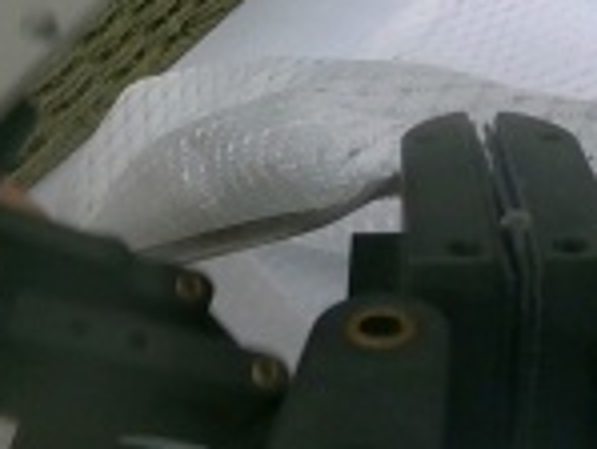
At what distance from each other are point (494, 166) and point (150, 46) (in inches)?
10.25

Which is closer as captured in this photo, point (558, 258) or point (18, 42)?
point (558, 258)

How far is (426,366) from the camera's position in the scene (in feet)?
0.223

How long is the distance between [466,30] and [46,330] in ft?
0.659

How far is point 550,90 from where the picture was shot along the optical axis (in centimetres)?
27.4

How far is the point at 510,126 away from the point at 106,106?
0.257 metres

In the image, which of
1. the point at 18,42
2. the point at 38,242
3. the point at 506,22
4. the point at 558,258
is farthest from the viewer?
the point at 506,22

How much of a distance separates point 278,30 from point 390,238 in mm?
256

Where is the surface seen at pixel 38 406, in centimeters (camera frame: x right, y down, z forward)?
(-4.1, 2.9, 14.8)

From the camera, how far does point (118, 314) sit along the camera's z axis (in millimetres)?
153

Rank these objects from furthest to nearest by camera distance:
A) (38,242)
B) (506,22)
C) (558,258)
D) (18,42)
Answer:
(506,22)
(38,242)
(18,42)
(558,258)

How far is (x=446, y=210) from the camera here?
0.286ft

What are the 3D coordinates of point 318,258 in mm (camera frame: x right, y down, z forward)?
(7, 10, 275)

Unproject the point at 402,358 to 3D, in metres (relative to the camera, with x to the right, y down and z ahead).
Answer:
(0.008, 0.010, 0.069)

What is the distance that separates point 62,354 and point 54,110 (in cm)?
20.0

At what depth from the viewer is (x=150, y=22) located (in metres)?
0.332

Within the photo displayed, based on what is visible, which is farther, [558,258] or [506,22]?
[506,22]

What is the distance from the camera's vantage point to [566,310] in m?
0.079

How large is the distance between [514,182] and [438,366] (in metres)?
0.030

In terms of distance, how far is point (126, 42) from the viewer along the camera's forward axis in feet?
1.085

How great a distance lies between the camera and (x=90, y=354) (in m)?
0.145

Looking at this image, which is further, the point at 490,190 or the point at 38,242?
the point at 38,242

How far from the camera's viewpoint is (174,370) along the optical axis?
5.79 inches
